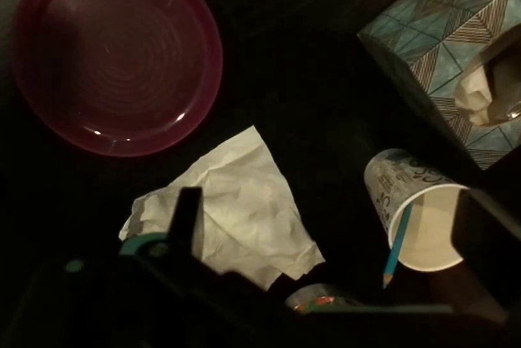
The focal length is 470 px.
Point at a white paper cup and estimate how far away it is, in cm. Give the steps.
Pixel: (403, 182)
Edges: (402, 149), (448, 267)
Size in pixels = √((448 - 402)² + (267 - 149)²) = 127 px
True size ≈ 12.2 cm
Depth = focal length × true size / size in pixels = 470 × 12.2 / 127 = 45.1 cm
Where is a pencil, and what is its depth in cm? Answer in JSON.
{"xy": [406, 211], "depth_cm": 43.4}
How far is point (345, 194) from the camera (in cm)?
51.2
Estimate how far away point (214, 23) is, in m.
0.41
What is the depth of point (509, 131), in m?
0.35
